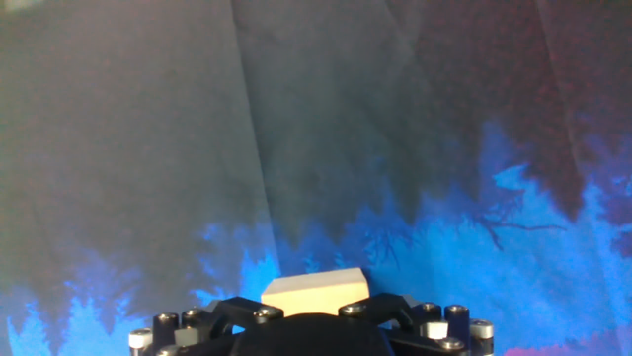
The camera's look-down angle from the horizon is 84°.
